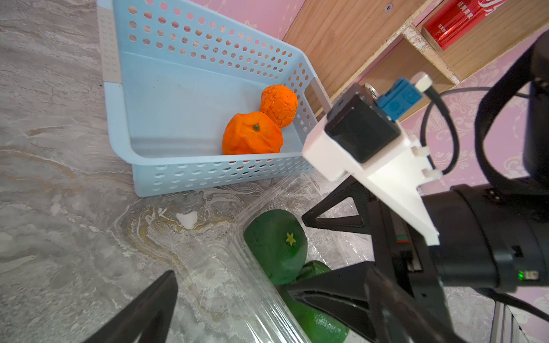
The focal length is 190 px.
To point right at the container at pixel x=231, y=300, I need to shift 41 millimeters to the left and 111 millimeters down.
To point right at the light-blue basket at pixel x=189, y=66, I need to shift 127 millimeters to the left and 86 millimeters up.
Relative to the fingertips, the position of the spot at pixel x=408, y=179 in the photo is higher.
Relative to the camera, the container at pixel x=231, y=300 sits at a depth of 194 millimeters.
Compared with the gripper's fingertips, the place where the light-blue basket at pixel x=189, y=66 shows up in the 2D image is higher.
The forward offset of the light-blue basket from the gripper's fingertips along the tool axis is 270 millimeters.
